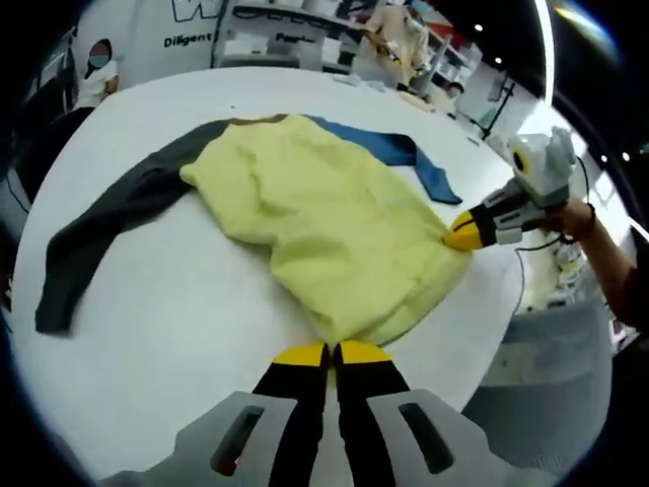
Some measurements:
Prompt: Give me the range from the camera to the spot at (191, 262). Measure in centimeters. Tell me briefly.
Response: Seen from the camera, the spot at (191, 262) lies at a depth of 15.5 centimeters.

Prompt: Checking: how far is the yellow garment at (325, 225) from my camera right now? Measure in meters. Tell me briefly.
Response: The camera sees the yellow garment at (325, 225) at a depth of 0.193 meters.

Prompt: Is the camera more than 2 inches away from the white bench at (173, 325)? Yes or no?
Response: yes

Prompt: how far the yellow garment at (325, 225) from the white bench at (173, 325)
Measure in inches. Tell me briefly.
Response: The yellow garment at (325, 225) and the white bench at (173, 325) are 6.0 inches apart.

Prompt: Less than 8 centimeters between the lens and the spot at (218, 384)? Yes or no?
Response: no

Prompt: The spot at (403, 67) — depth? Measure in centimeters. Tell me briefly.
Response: Looking through the camera, the spot at (403, 67) is about 110.0 centimeters away.

